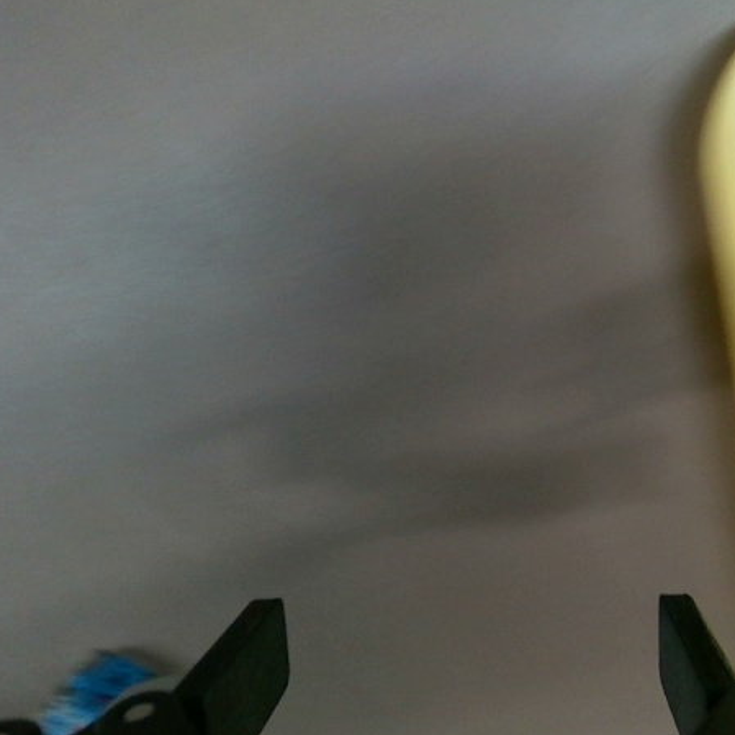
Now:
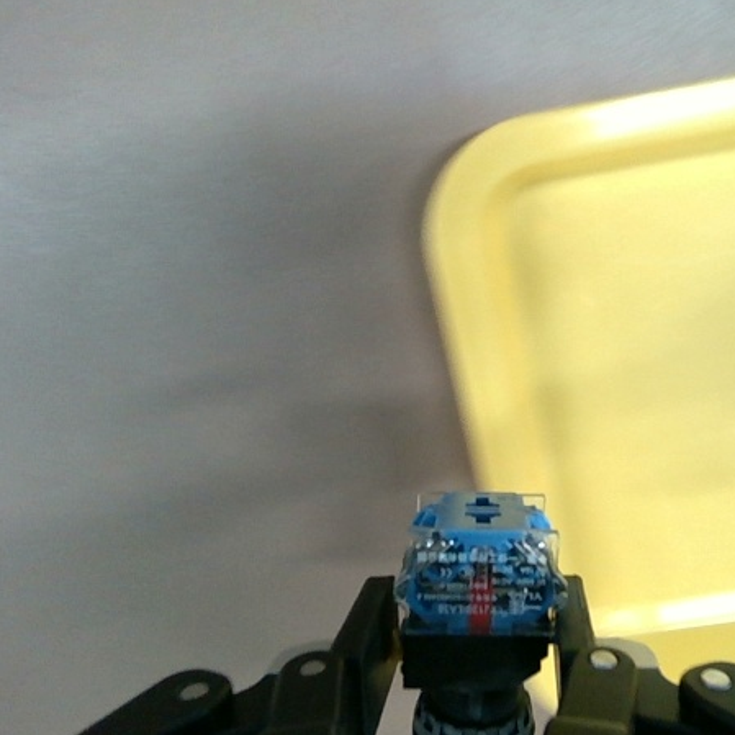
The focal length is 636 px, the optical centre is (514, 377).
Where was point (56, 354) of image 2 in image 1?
[236, 344]
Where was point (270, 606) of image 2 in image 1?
[463, 620]
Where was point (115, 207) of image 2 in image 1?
[299, 167]
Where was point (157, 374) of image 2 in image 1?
[344, 360]
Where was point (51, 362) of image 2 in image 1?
[231, 354]
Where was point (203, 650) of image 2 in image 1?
[388, 669]
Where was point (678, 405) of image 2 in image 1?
out of view
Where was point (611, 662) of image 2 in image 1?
on the gripper
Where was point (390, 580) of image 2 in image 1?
on the gripper
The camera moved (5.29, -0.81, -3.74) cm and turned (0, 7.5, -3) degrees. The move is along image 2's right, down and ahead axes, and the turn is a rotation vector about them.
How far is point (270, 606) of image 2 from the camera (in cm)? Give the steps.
Same point in image 1: (463, 620)
Lens distortion: small
Without the rotation = (463, 620) rotated by (0, -7.5, 3) degrees = (365, 620)
Shift in x = 365 - 270 = 95 px
Pixels from centre = 365 - 514 = -149 px
Depth = (focal length * move right - pixels from centre * move ahead) / shift = (636 * 5.29 - (-149) * (-3.74)) / 95 = (3364.44 - 557.26) / 95 = 2807.18 / 95 = 29.5 cm
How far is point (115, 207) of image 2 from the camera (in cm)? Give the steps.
Same point in image 1: (299, 167)
Lens distortion: small
Without the rotation = (299, 167) rotated by (0, -7.5, 3) degrees = (214, 142)
Shift in x = 214 - 115 = 99 px
Pixels from centre = 214 - 514 = -300 px
Depth = (focal length * move right - pixels from centre * move ahead) / shift = (636 * 5.29 - (-300) * (-3.74)) / 99 = (3364.44 - 1122) / 99 = 2242.44 / 99 = 22.7 cm
